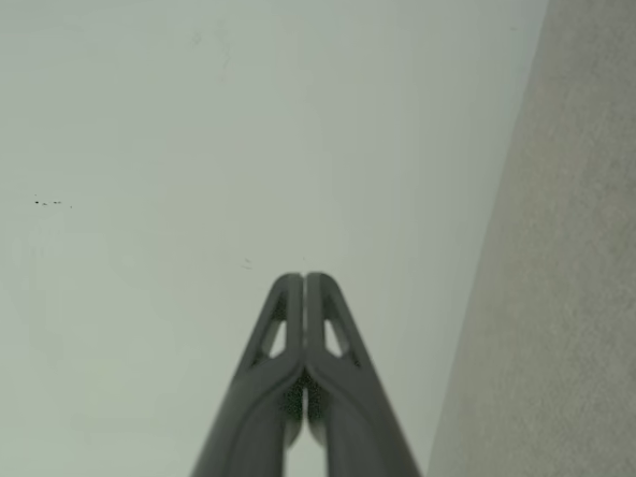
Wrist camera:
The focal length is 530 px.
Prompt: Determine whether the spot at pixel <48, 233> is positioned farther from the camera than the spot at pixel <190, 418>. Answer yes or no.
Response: no

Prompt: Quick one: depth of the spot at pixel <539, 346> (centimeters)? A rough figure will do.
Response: 31 centimeters

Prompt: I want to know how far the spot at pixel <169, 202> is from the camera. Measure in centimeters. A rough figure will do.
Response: 65 centimeters

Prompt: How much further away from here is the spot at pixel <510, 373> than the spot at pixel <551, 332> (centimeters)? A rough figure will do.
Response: 6 centimeters

